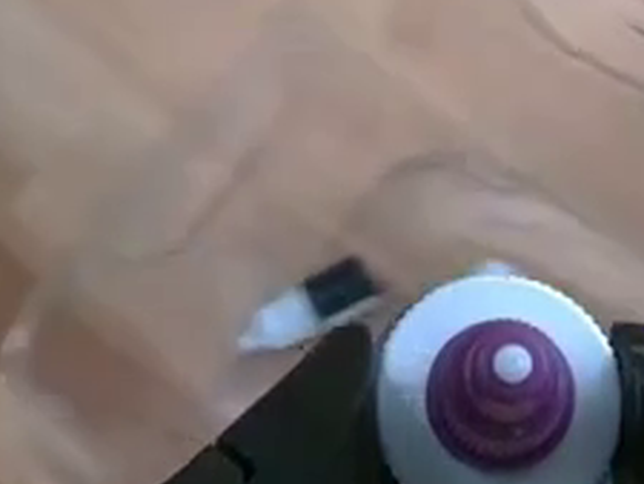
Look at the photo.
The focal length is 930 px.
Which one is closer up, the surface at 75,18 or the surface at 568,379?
the surface at 568,379

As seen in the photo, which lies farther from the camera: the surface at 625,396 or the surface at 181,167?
the surface at 181,167

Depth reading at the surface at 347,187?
34.8 centimetres

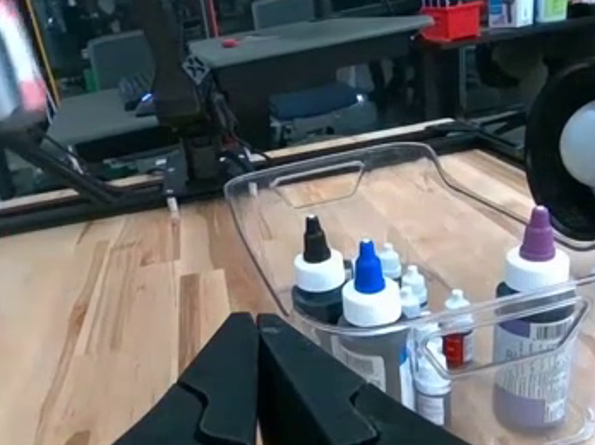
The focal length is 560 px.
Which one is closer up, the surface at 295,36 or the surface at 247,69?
the surface at 247,69

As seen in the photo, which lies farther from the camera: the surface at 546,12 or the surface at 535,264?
the surface at 546,12

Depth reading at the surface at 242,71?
111.5 centimetres

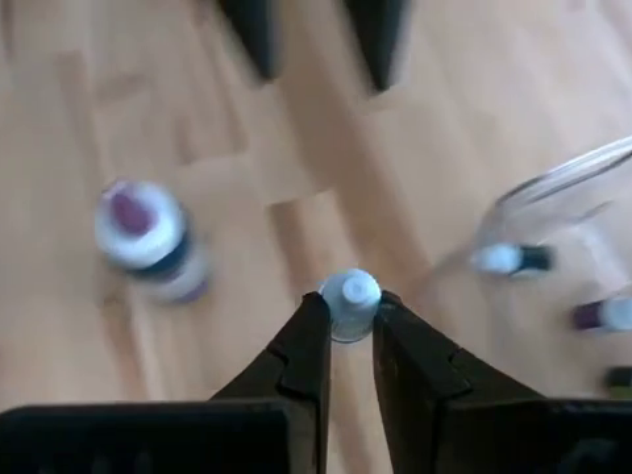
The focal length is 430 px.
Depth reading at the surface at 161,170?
26.2 centimetres

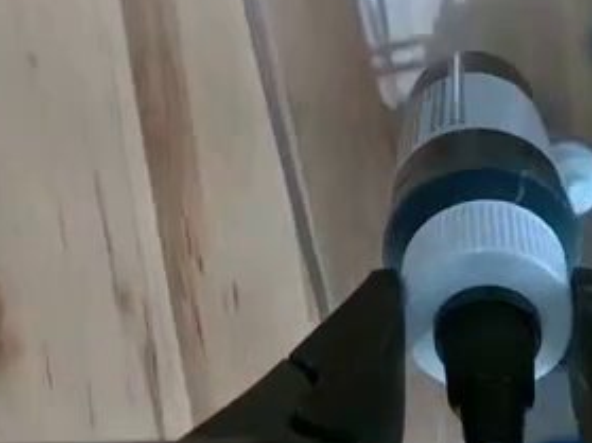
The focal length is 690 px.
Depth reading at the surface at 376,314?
8.8 centimetres

